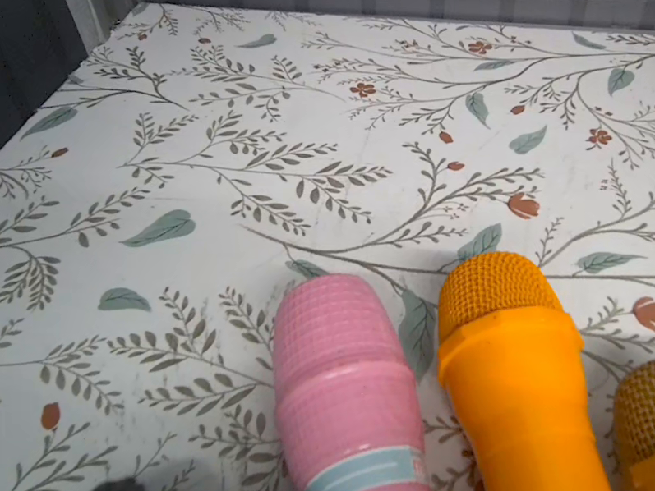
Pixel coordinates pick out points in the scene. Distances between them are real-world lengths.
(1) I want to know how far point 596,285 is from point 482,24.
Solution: Roughly 8.9 inches in a straight line.
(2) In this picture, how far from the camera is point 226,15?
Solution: About 16.2 inches.
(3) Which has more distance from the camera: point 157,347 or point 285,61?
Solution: Point 285,61 lies farther out.
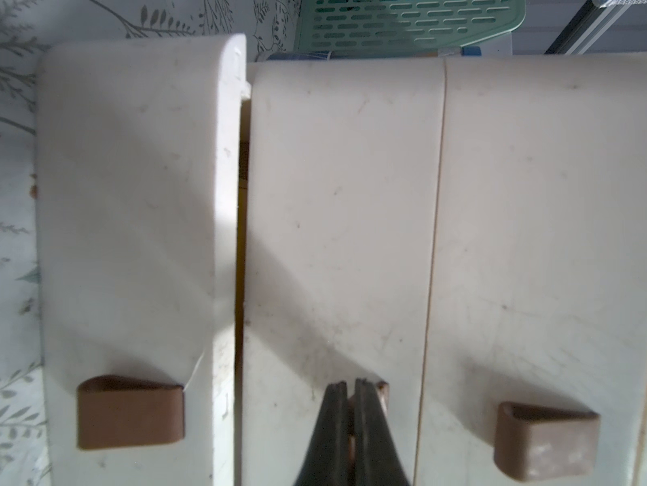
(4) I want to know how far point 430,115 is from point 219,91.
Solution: Roughly 2.9 inches in a straight line.
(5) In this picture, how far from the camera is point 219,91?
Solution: About 3.8 inches.
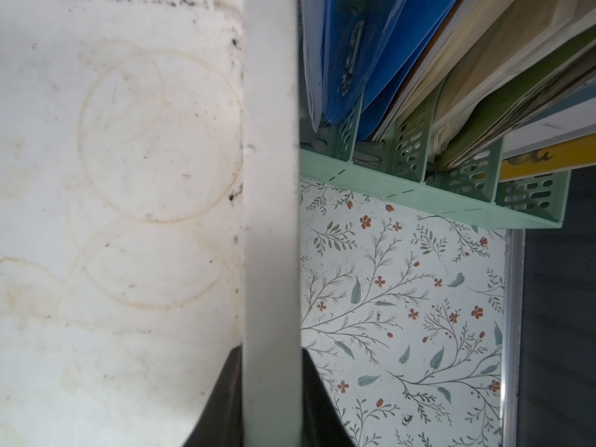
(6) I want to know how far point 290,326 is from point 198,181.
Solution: Roughly 2.6 inches in a straight line.
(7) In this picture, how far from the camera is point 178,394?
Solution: About 3.8 inches.
